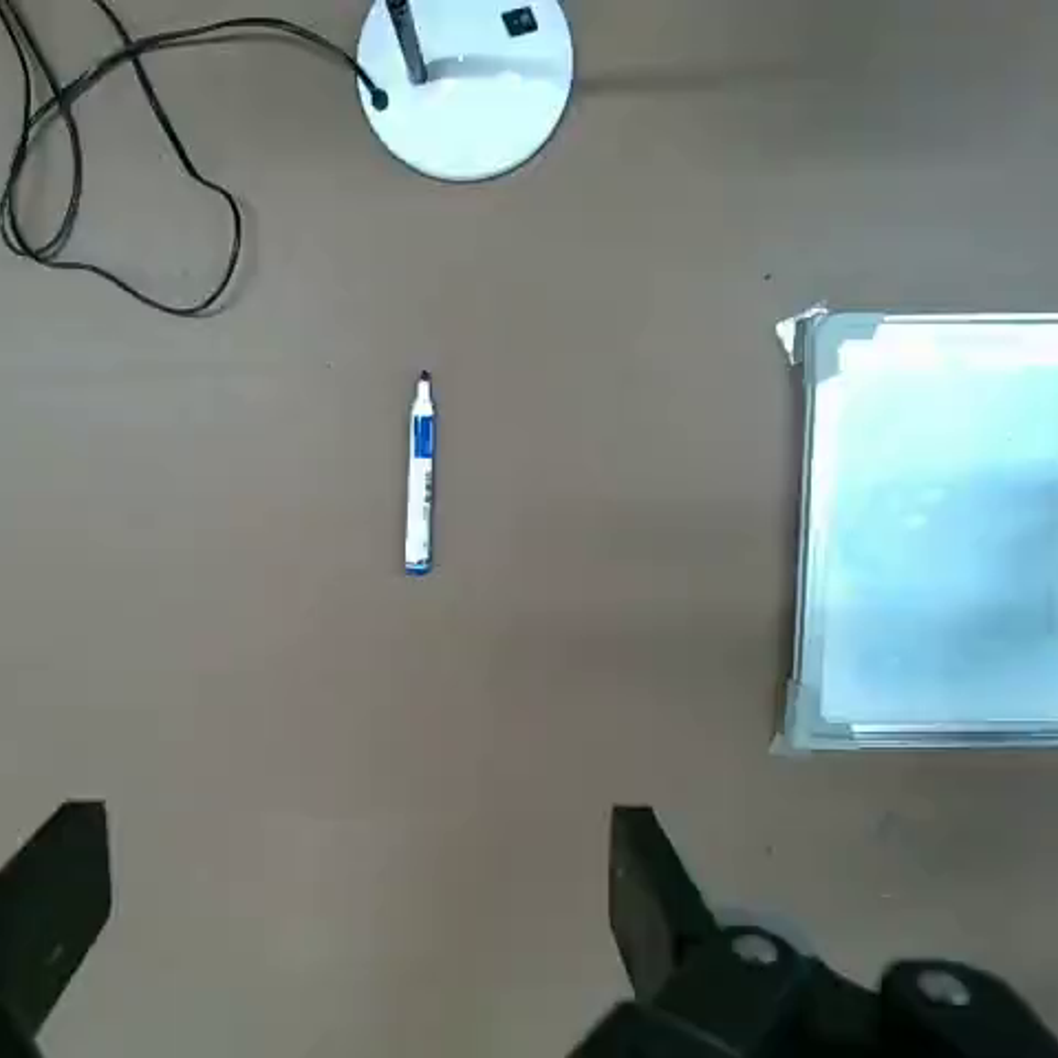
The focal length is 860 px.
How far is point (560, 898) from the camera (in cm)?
62.2
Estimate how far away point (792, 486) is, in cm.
58.2
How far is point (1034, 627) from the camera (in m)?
0.58
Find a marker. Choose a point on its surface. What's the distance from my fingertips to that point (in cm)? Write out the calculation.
Where the fingertips would meet: pixel (364, 819), depth ≈ 15.6 cm
Marker: pixel (422, 408), depth ≈ 57.8 cm
Forward = object depth - fingertip depth = 57.8 - 15.6 = 42.2 cm
Right of the fingertips ≈ 1.7 cm
Down from the fingertips ≈ -14.0 cm
Distance = √(forward² + right² + down²) = √(42.2² + 1.7² + (-14.0)²) = 44.5 cm
